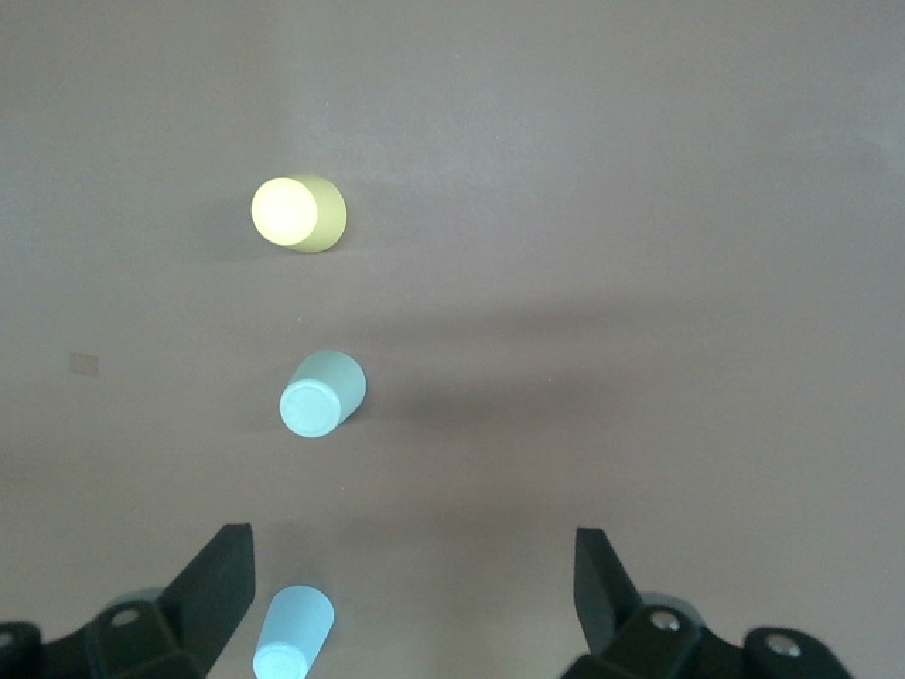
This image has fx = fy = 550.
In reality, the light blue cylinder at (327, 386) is seven centimetres wide.
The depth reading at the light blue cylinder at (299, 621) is fifty-seven centimetres.
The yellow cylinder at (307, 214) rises eight centimetres from the work surface.
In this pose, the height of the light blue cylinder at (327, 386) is eight centimetres.
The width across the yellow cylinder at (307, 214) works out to six centimetres.
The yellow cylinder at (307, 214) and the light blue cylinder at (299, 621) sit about forty-two centimetres from each other.
